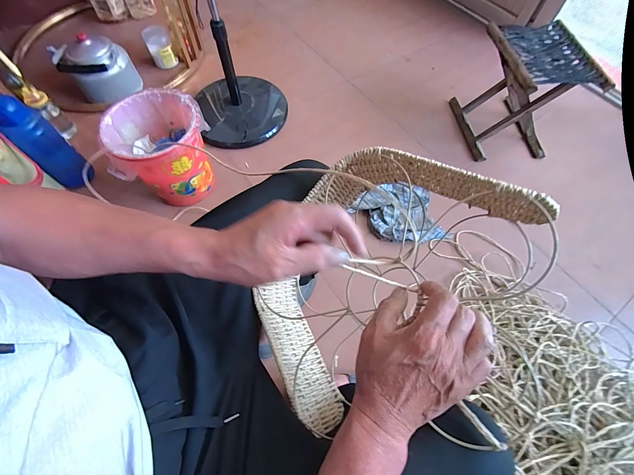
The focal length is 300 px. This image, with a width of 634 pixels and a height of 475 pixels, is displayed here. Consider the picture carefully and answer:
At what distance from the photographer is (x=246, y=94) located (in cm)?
113.4

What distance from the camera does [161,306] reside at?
36.7cm

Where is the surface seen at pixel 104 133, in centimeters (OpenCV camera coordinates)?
(-54.0, -26.4, 76.4)

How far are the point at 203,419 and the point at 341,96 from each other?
47.22 inches

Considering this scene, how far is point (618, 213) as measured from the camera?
0.959 metres

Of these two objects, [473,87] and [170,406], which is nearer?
[170,406]

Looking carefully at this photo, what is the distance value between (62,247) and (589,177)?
4.590 feet

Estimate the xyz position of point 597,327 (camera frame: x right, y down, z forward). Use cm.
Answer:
(69.1, 22.2, 74.1)

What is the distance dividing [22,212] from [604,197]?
1415mm

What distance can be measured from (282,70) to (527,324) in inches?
48.37

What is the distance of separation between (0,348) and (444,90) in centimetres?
141.2

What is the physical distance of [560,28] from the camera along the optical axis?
0.942 meters

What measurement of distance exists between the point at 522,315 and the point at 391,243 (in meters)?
0.378

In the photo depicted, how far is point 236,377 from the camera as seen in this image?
1.188ft

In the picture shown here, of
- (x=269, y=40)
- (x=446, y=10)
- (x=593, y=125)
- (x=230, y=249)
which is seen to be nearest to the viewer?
(x=230, y=249)

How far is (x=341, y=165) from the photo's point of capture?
1.326 feet

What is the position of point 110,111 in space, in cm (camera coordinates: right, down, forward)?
(-53.8, -32.7, 78.5)

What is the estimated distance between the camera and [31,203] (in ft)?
0.943

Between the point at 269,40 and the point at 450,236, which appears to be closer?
the point at 450,236

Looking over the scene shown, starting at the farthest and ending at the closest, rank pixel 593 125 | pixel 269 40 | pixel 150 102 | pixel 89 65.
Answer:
1. pixel 269 40
2. pixel 593 125
3. pixel 89 65
4. pixel 150 102

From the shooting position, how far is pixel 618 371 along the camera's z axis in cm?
67.9

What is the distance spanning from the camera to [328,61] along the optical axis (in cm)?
128.7

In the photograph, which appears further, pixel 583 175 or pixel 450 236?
pixel 583 175
